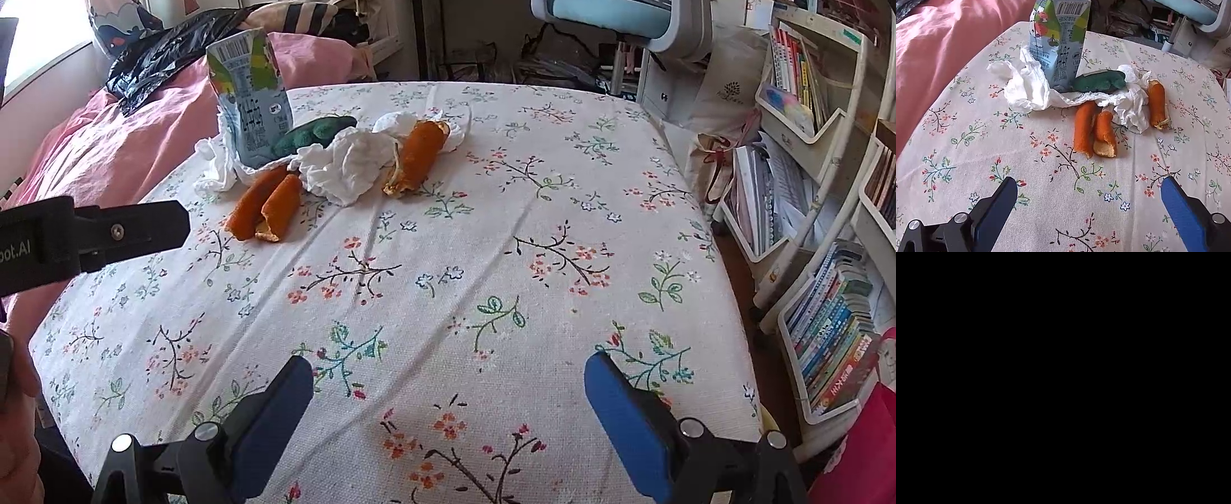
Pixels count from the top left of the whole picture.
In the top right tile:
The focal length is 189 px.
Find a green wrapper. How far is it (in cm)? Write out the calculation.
Location: (1100, 82)
Edges: (1072, 81), (1125, 81)
Span in the image = 1125 - 1072 = 53 px
True span ~ 6.5 cm
Depth = focal length * true span / span in the image = 189 * 6.5 / 53 = 23.2 cm
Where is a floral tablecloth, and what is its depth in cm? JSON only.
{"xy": [1059, 219], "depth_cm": 14.4}
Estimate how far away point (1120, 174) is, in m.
0.183
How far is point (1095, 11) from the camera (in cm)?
121.7
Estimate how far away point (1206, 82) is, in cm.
34.6
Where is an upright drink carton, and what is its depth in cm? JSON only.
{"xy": [1059, 41], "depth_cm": 18.1}
